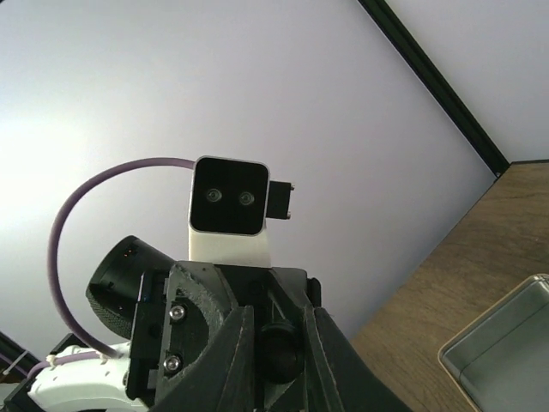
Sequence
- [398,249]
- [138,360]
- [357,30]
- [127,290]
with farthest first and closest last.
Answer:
[398,249], [357,30], [127,290], [138,360]

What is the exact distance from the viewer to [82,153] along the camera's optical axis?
630mm

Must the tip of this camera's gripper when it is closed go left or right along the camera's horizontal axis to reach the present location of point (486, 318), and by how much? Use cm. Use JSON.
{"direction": "right", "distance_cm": 29.2}

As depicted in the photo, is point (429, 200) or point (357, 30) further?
point (429, 200)

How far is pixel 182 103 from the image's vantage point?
658 mm

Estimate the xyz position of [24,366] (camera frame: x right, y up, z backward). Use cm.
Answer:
(-47.5, -30.6, -63.4)

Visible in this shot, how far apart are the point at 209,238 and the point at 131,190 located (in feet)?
1.704

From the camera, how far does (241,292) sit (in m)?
0.173

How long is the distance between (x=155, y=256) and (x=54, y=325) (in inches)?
21.88

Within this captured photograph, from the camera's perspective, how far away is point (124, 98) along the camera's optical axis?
63.6 centimetres

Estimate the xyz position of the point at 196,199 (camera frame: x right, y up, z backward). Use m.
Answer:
(-0.043, 0.004, -0.186)

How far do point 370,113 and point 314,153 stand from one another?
158mm

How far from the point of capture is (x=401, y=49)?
740 millimetres

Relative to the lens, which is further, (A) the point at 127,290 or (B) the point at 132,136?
(B) the point at 132,136

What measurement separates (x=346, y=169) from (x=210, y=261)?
595 millimetres

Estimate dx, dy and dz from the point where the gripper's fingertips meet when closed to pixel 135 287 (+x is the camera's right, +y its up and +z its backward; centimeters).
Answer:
(-9.9, -2.3, -14.1)

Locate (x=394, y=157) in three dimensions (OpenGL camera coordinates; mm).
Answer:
(278, 111, -766)

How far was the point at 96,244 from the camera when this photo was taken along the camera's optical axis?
0.648 m

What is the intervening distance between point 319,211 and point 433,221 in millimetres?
290

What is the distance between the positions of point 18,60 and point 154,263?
59.2 cm

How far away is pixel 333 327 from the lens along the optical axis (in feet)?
0.250

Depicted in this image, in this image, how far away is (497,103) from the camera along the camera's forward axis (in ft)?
2.252

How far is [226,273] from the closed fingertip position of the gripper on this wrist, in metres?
0.084

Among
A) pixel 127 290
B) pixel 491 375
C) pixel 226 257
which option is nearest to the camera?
pixel 226 257

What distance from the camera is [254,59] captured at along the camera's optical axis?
681 mm

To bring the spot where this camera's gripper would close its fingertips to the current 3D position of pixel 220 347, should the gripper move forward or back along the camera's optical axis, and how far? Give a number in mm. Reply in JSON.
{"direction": "back", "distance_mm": 27}

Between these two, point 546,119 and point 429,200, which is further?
point 429,200
